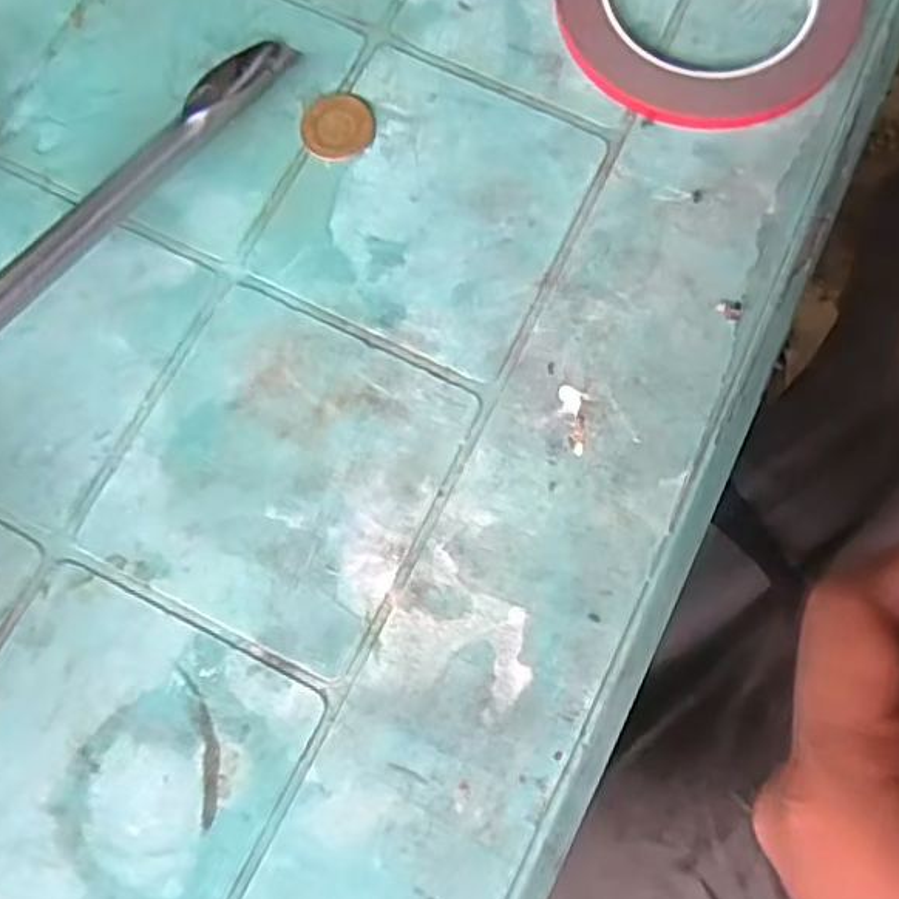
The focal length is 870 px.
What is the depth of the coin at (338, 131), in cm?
31.7
